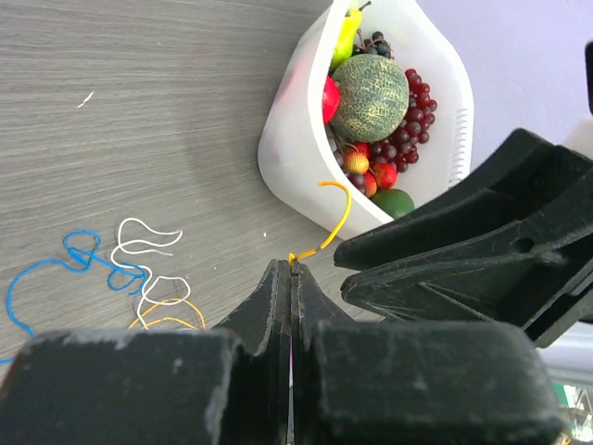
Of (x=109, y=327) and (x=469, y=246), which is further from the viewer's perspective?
(x=109, y=327)

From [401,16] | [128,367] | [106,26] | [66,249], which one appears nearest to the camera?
[128,367]

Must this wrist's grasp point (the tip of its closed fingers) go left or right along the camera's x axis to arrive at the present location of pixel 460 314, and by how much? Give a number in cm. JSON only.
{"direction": "right", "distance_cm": 8.3}

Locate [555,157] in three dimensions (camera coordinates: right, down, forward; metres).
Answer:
(0.125, -0.033, 0.175)

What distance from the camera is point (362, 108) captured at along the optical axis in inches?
18.85

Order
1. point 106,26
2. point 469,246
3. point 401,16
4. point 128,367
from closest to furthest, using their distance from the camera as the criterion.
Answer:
1. point 128,367
2. point 469,246
3. point 106,26
4. point 401,16

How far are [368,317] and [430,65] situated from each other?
40.6 cm

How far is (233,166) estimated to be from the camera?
1.469 feet

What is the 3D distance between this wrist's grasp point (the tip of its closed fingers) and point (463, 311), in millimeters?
92

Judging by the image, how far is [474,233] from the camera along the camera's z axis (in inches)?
7.51

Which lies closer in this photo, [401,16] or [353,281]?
[353,281]

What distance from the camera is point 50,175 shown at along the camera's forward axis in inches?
12.76

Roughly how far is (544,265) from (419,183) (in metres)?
0.403

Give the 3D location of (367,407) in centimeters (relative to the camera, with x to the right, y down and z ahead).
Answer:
(0.6, 1.5, 3.0)

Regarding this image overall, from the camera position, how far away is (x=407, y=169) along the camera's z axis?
22.66 inches

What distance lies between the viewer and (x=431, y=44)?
21.64 inches

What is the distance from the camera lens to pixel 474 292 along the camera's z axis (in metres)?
0.173

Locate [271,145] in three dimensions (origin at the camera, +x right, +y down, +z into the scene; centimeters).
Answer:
(-3.0, -9.2, 42.4)

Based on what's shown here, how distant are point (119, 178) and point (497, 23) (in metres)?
0.741

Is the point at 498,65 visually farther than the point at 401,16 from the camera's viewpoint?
Yes

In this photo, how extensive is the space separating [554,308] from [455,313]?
0.044 m

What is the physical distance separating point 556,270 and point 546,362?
0.828 metres

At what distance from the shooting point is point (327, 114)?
1.551 feet

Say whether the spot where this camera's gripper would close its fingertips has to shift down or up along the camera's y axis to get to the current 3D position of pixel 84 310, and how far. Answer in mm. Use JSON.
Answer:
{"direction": "down", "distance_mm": 59}

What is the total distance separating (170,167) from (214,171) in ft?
0.171

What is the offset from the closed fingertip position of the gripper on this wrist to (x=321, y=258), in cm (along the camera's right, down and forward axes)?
(3.8, 2.9, 36.7)

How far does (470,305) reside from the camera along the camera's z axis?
0.176m
